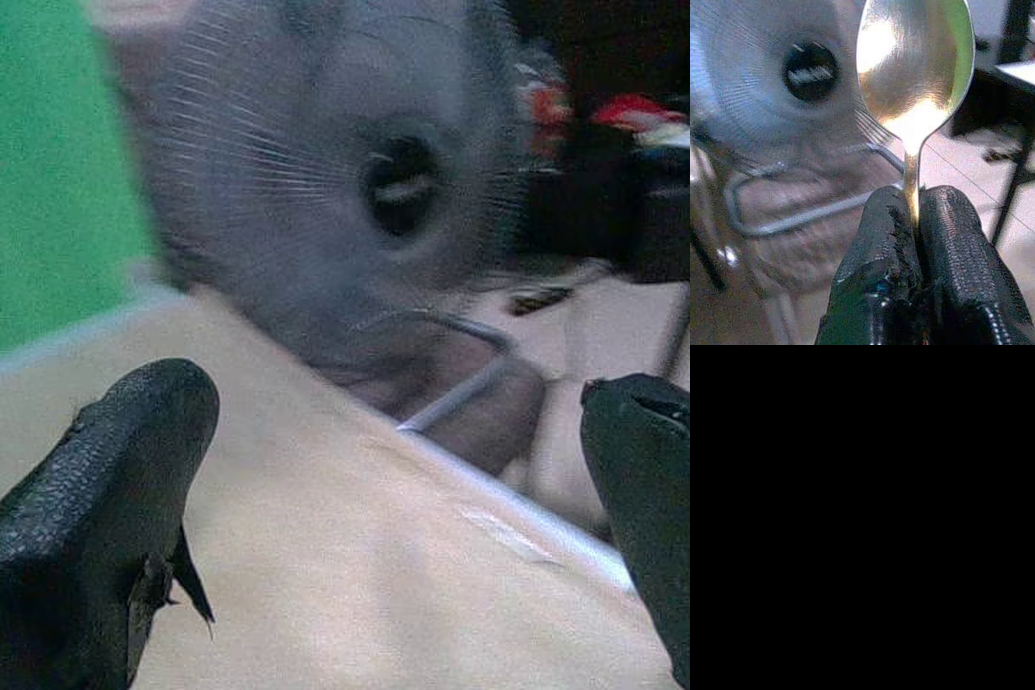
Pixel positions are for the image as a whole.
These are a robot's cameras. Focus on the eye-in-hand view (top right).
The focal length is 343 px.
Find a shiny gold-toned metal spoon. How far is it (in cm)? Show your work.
Pixel: (912, 54)
Opposite edges: (865, 102), (961, 102)
Apparent size = 961 - 865 = 96 px
Actual size: about 3.3 cm
Depth = focal length * actual size / apparent size = 343 * 3.3 / 96 = 11.8 cm
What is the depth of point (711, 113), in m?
0.546
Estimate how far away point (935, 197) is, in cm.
8.9
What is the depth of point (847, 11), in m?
0.538
